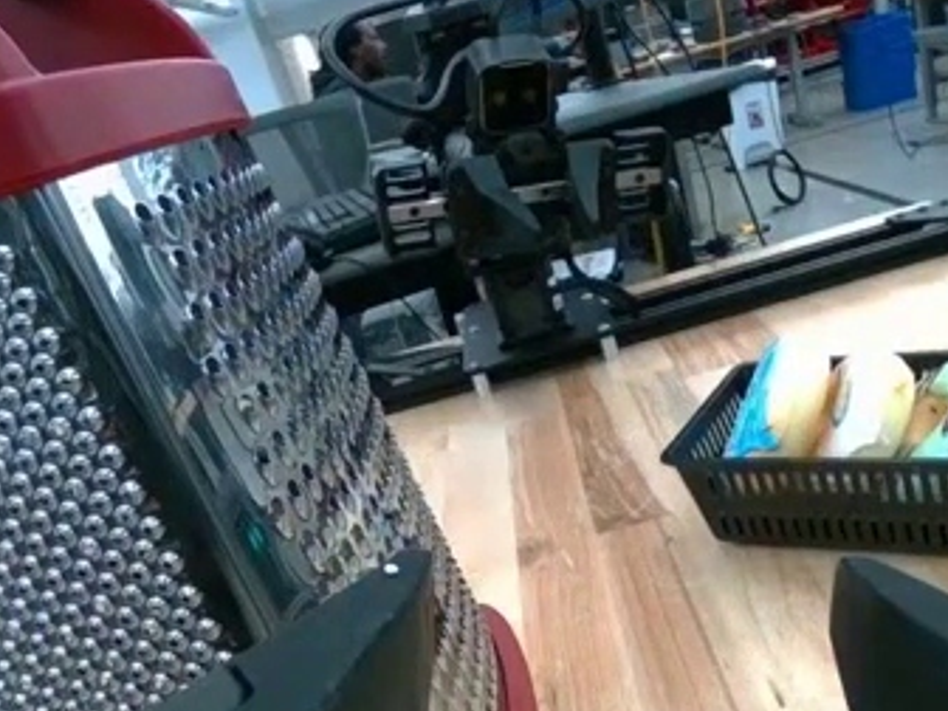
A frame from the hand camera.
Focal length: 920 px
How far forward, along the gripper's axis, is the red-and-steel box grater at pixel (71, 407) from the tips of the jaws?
5.2 centimetres.

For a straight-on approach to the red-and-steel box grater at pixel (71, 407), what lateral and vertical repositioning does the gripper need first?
9.2 centimetres left; 0.5 centimetres up.

